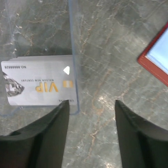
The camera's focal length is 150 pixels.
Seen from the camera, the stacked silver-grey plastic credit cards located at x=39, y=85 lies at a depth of 7.1 in.
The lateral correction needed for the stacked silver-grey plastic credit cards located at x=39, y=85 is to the left.
